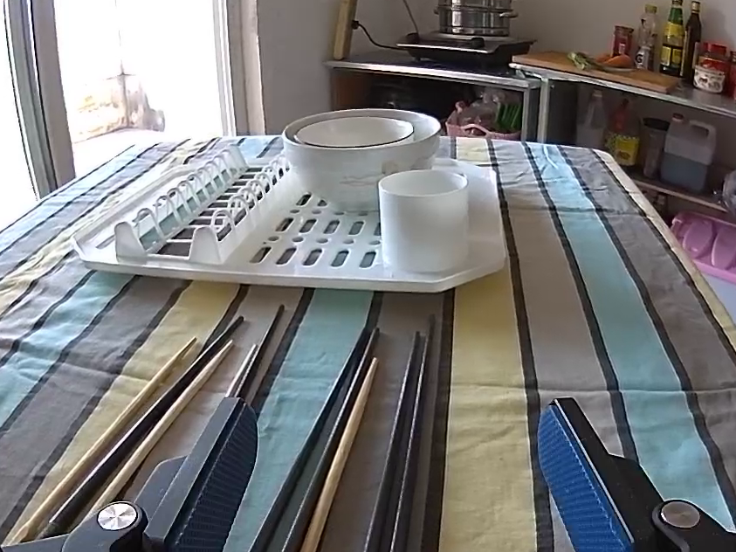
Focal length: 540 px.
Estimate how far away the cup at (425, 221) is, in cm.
39.9
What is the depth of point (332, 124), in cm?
55.6
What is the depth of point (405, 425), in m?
0.281
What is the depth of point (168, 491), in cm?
8.2
